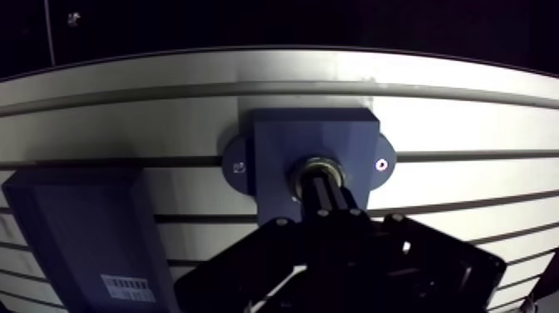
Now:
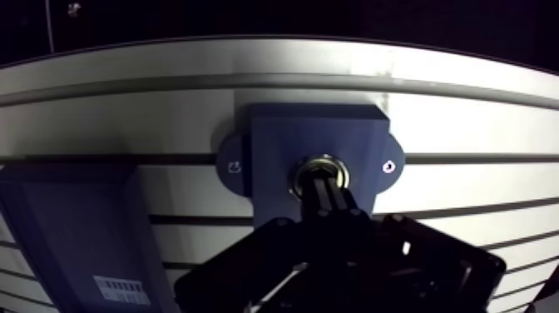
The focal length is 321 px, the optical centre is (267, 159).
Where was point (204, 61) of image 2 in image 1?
[207, 70]
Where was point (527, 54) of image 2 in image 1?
[510, 56]
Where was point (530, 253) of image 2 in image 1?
[522, 246]
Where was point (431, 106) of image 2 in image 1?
[418, 108]
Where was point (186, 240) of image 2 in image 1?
[190, 239]
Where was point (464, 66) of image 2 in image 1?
[448, 69]
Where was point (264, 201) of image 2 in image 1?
[266, 200]
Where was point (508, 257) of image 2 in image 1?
[503, 251]
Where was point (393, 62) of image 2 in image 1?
[378, 68]
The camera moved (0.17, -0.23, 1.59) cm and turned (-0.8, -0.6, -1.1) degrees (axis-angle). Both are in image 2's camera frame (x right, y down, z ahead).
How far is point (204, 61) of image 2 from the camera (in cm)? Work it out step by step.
In image 1: (207, 70)
Lens distortion: too large to triangulate
Depth by eye ≈ 17.0 cm
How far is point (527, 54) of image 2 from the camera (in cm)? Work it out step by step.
In image 1: (510, 56)
Lens distortion: too large to triangulate
Depth by eye ≈ 16.5 cm
